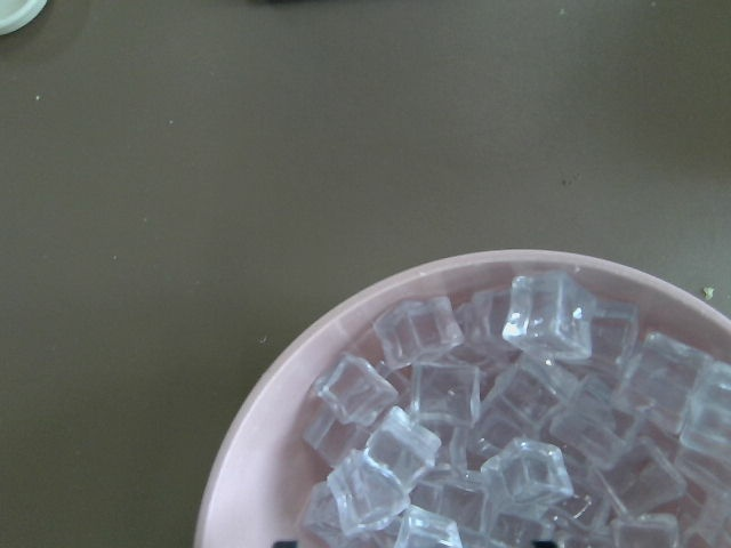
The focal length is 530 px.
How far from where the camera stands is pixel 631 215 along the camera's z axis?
26.1 centimetres

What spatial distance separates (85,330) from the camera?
0.270 metres

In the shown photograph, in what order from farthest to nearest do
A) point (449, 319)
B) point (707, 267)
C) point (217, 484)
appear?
1. point (707, 267)
2. point (449, 319)
3. point (217, 484)

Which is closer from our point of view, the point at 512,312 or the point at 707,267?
the point at 512,312

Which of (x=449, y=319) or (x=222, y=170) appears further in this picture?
(x=222, y=170)

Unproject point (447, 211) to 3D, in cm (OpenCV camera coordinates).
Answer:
(4.0, -3.0, 26.5)

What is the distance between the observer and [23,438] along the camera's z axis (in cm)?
26.8

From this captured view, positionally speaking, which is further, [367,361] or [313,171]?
[313,171]

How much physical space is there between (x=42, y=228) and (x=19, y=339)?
0.192 ft

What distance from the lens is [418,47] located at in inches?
10.75

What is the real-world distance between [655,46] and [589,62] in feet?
0.111

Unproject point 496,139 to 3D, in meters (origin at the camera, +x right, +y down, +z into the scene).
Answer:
(0.065, -0.067, 0.267)

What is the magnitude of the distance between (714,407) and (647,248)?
4.42 inches

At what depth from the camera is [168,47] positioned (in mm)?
280

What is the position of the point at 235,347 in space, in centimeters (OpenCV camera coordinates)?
(-6.6, 3.8, 26.6)

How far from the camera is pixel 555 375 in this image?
194 mm

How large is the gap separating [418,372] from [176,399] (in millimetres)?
133

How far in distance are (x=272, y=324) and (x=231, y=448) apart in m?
0.106

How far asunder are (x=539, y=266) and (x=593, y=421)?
0.066m

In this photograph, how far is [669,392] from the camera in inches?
6.91

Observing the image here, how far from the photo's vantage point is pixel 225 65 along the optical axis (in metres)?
0.278

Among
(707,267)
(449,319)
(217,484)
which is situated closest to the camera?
(217,484)

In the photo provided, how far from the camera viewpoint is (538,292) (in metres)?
0.176
